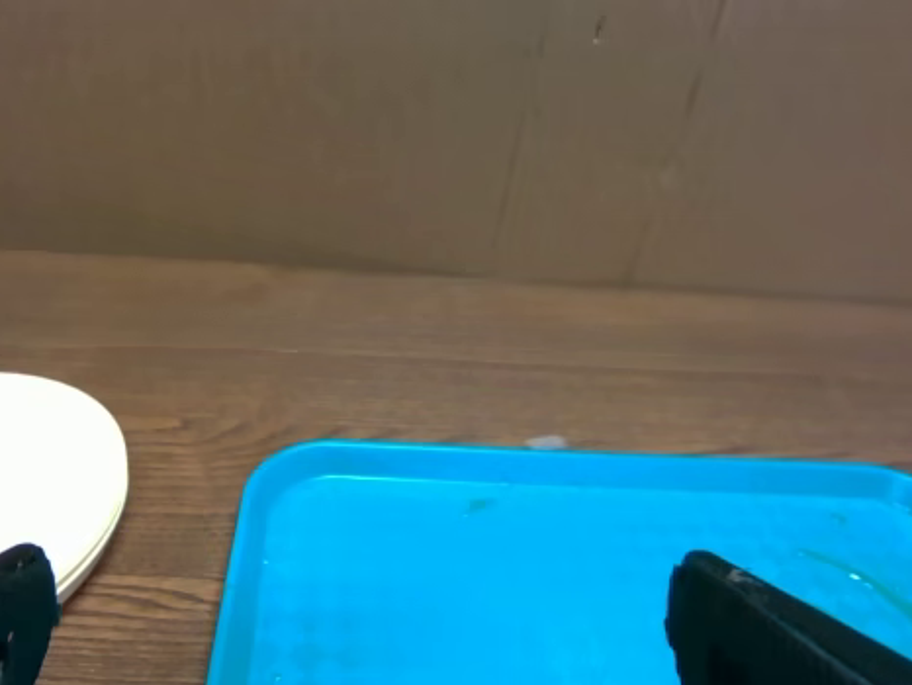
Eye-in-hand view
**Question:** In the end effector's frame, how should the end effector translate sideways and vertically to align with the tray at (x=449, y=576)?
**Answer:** right: 1.6 inches; down: 6.1 inches

